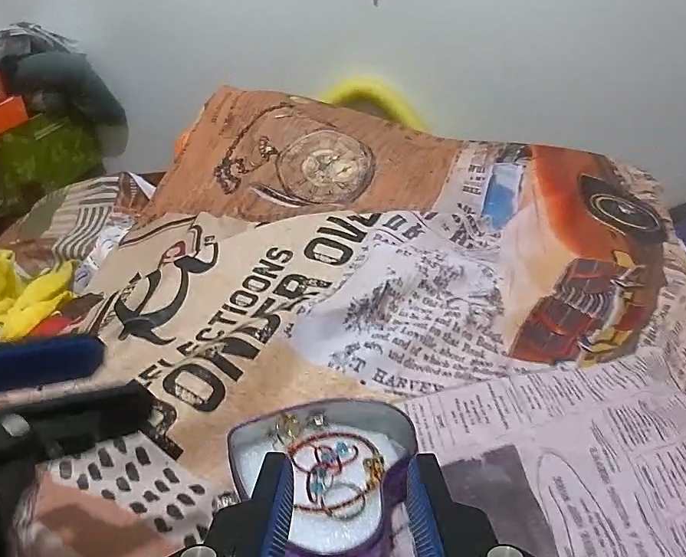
[request] How far is the purple heart-shaped tin near (332, 555) from where the picture was taken? Answer in a sentence.
[reply] I'd estimate 17.7 centimetres.
[request] Estimate how far from the lens the spot at pixel (412, 34) is. Answer in a sentence.
[reply] The camera is 124.1 centimetres from the spot at pixel (412, 34).
[request] Given the spot at pixel (405, 423) and the spot at pixel (208, 363), return the one farther from the camera. Tell me briefly.
[reply] Looks like the spot at pixel (208, 363).
